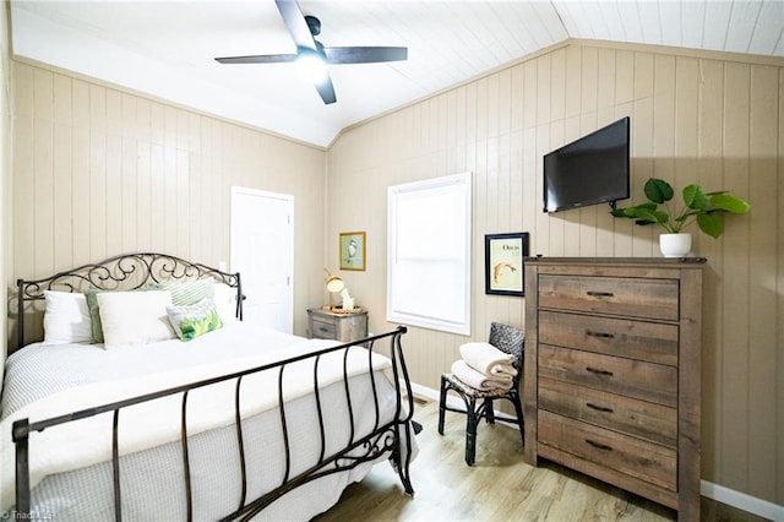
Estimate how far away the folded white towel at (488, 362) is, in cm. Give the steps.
Opposite edges: (460, 345), (516, 374)
True size ≈ 43.3 cm
Apparent size = √((516 − 460)² + (374 − 345)²) = 63 px
Focal length ≈ 340 px
Depth = focal length × true size / apparent size = 340 × 43.3 / 63 = 233.7 cm
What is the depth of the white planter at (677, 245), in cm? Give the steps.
Opposite edges: (659, 245), (691, 245)
True size ≈ 17.4 cm
Apparent size = 691 − 659 = 32 px
Depth = focal length × true size / apparent size = 340 × 17.4 / 32 = 184.9 cm
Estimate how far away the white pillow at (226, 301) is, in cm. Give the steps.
Opposite edges: (225, 284), (225, 323)
True size ≈ 35.6 cm
Apparent size = 323 − 284 = 39 px
Depth = focal length × true size / apparent size = 340 × 35.6 / 39 = 310.4 cm
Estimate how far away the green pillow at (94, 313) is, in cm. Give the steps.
Opposite edges: (91, 289), (95, 343)
True size ≈ 38.1 cm
Apparent size = √((95 − 91)² + (343 − 289)²) = 54 px
Depth = focal length × true size / apparent size = 340 × 38.1 / 54 = 239.9 cm
